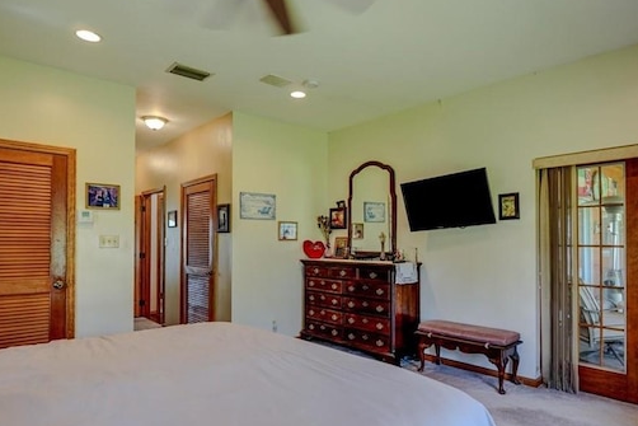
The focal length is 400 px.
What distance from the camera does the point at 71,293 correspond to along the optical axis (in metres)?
3.51

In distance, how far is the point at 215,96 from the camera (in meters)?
4.24

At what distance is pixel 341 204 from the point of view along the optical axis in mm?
5236

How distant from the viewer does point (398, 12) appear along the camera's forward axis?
2.64 meters

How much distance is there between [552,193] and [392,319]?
186cm

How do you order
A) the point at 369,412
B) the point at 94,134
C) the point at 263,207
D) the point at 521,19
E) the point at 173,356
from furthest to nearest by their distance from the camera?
the point at 263,207 → the point at 94,134 → the point at 521,19 → the point at 173,356 → the point at 369,412

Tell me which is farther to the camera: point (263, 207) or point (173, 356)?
point (263, 207)

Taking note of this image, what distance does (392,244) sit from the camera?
4.58 metres

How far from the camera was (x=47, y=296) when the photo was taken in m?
3.43

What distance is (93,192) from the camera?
12.1ft

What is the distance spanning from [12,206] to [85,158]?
673 mm

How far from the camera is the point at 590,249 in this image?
3211 millimetres

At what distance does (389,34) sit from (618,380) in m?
3.18

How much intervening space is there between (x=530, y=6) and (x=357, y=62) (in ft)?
4.36

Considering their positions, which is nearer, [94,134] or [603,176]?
[603,176]

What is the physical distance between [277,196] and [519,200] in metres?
2.72

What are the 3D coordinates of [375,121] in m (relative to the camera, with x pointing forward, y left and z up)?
(4.92, -0.70, 1.10)

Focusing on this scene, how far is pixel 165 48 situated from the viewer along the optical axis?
10.6 ft

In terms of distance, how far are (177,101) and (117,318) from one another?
7.46 feet

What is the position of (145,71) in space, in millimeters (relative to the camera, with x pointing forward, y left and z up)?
(3641, 1488, 1210)

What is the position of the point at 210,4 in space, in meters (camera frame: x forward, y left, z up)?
(2.13, 0.54, 1.05)

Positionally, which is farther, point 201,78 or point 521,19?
point 201,78

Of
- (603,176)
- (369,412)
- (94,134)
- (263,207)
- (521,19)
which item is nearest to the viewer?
(369,412)
